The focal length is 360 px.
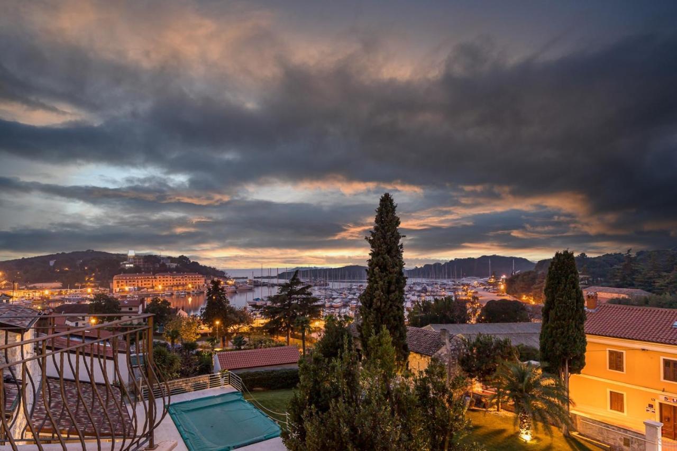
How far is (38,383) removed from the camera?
10227 mm

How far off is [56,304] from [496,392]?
289ft

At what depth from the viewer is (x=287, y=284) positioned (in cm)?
3797

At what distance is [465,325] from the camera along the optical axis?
1475 inches

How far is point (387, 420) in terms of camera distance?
652cm

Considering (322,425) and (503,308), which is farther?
(503,308)

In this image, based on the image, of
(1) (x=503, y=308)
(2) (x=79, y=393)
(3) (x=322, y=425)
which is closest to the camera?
(2) (x=79, y=393)

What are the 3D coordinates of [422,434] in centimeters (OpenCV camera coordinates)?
(158, 391, 679)

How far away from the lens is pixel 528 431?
574 inches

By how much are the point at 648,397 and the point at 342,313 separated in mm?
53552

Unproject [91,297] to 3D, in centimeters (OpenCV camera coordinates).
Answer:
(-5276, 1546, 7756)

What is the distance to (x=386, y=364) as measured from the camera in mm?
12086

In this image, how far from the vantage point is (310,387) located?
790 centimetres

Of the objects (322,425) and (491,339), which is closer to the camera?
(322,425)

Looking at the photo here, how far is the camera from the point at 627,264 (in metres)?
68.9

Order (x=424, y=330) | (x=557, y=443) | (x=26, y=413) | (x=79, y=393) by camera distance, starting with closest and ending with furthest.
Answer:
(x=26, y=413) → (x=79, y=393) → (x=557, y=443) → (x=424, y=330)

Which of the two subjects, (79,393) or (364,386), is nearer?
(79,393)

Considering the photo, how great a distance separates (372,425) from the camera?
6.52 metres

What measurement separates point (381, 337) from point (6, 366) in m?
12.0

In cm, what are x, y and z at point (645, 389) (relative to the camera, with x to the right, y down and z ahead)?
(1446, 775, 1712)

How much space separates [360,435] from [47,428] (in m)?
7.16

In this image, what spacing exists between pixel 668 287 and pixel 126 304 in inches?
3056

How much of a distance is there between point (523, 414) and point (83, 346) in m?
16.5
